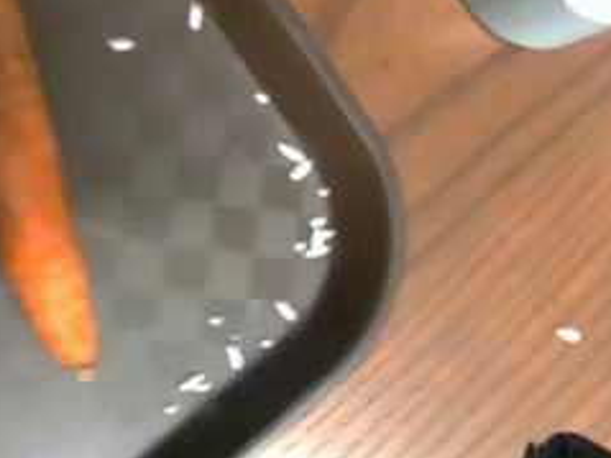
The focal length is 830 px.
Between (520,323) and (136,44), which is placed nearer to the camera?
(136,44)

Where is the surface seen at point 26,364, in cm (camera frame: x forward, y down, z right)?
(20.6, 3.5, -7.1)

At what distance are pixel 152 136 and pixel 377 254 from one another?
69 mm

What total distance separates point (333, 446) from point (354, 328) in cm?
3.7

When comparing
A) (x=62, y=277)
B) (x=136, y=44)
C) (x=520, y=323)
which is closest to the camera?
(x=62, y=277)

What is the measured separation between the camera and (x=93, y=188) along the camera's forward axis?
0.696ft

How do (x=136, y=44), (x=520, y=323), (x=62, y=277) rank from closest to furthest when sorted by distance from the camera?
(x=62, y=277) < (x=136, y=44) < (x=520, y=323)

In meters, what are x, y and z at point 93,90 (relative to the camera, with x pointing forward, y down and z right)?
(0.212, -0.036, -0.056)

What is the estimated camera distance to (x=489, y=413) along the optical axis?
0.860ft

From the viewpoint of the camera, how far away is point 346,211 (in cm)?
23.9

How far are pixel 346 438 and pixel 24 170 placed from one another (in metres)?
0.120

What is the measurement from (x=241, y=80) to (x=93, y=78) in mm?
41

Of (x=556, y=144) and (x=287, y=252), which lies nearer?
(x=287, y=252)

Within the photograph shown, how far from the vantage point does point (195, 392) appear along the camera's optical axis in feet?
0.737

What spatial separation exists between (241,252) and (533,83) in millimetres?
106

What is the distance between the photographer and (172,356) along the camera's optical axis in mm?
222

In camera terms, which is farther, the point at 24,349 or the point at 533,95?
the point at 533,95

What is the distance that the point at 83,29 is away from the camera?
210 mm

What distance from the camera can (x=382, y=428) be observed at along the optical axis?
9.77 inches

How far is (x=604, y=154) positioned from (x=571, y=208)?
0.021 m

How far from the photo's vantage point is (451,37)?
255 mm

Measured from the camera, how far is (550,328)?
270 mm

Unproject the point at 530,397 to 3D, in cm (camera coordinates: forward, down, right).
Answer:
(26.8, 5.0, 6.5)
